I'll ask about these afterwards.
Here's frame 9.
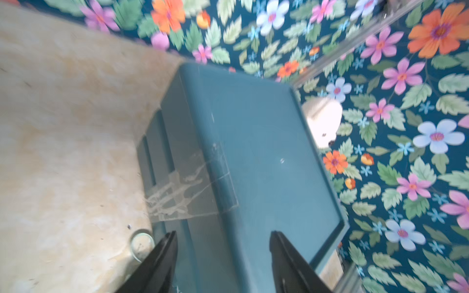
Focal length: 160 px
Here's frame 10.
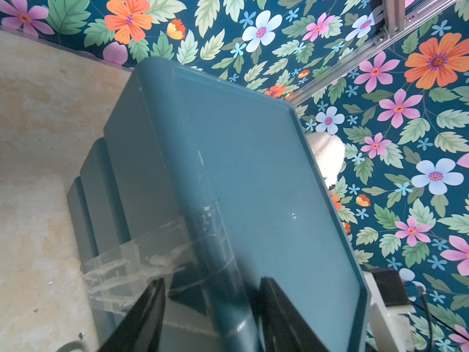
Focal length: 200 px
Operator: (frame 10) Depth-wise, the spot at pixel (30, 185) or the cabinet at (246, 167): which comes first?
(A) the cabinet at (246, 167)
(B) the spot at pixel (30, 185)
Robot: A
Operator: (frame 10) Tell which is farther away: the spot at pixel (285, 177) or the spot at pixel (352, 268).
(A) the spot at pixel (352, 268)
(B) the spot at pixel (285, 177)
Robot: A
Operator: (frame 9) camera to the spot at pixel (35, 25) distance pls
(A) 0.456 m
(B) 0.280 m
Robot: B
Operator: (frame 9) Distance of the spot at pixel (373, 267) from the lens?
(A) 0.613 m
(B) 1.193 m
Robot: A
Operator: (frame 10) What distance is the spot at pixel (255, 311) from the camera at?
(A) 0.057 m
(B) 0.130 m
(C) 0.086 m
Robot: C
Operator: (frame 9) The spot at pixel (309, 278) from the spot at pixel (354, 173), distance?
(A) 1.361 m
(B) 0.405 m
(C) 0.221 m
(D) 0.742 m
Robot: D
